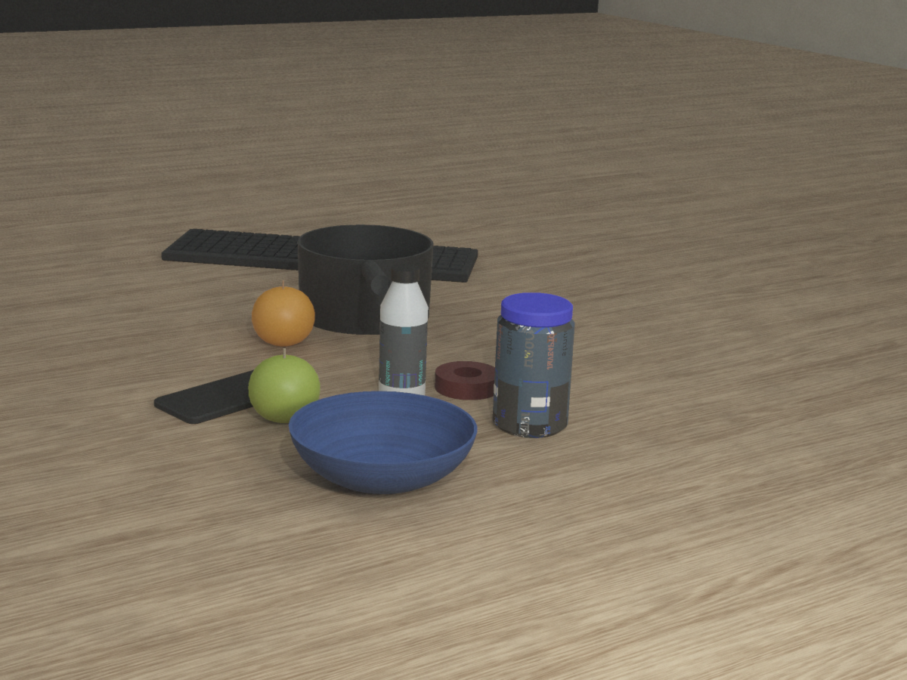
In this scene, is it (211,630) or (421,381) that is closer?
(211,630)

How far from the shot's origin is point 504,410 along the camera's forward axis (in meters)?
1.441

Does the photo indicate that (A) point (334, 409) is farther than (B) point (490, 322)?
No

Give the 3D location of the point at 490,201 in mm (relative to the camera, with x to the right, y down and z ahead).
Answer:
(62, -236, 2408)

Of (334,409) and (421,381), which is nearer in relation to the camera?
(334,409)

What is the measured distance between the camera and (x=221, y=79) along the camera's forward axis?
3.514 metres

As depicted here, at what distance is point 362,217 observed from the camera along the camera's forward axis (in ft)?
7.441

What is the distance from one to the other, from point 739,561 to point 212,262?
1.018 meters

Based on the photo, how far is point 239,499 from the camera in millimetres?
1286

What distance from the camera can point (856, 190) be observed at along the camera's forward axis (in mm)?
2592

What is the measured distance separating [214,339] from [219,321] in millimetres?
68

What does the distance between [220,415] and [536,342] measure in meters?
0.337

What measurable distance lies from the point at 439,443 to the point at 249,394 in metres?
0.210

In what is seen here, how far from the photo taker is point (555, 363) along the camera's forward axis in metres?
1.416

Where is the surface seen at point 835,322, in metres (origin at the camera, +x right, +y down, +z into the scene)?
(0.498, -0.023, 1.846)

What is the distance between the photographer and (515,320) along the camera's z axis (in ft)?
4.620

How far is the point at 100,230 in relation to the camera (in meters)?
2.135
